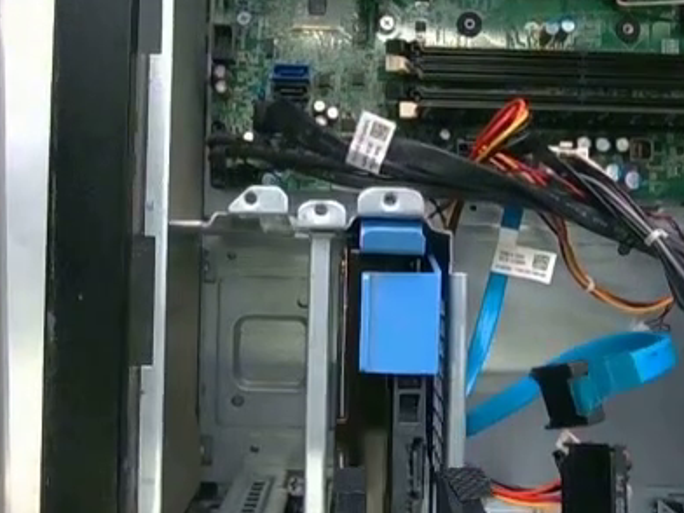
greater camera distance (the surface at [496, 6], the surface at [515, 177]): the surface at [496, 6]
greater camera distance (the surface at [177, 334], the surface at [128, 54]): the surface at [177, 334]
the surface at [302, 89] depth: 31 centimetres
camera depth of the surface at [41, 82]: 34 centimetres
the surface at [642, 27] z distance from camera: 32 centimetres
direct distance the surface at [496, 6]–the surface at [41, 82]: 22 centimetres
